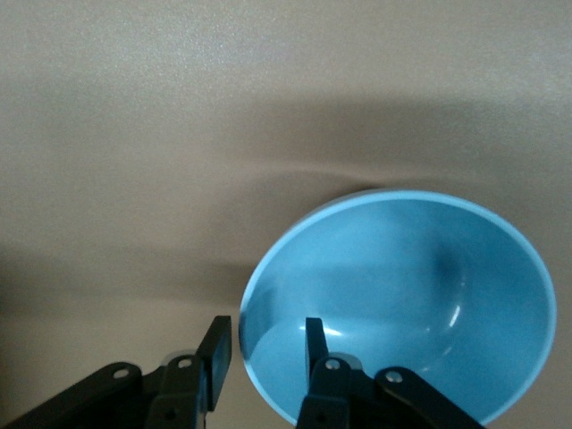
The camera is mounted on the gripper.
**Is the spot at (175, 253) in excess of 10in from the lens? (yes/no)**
no

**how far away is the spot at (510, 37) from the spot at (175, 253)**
approximately 7.8in

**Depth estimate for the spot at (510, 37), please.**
approximately 6.1in

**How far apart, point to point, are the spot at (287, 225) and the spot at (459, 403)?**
approximately 5.0in

